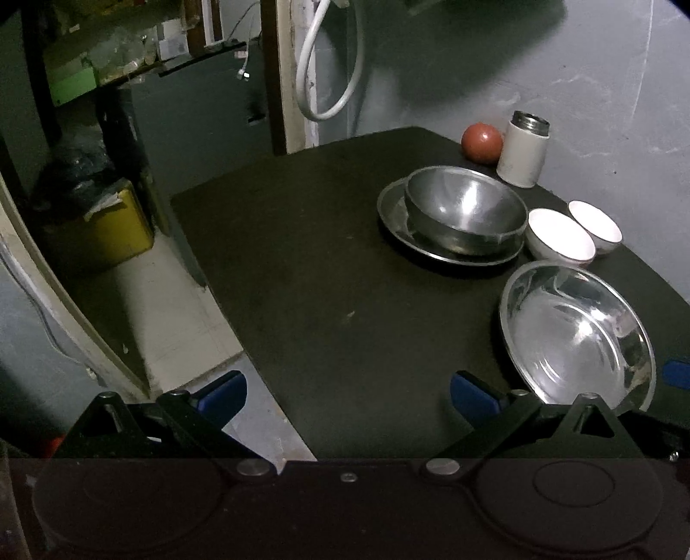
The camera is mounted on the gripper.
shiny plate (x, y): (578, 336)
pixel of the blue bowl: Can't see any blue bowl
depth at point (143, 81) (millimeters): 618
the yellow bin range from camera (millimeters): 1209
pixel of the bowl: (465, 207)
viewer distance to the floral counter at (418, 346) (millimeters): No floral counter in view
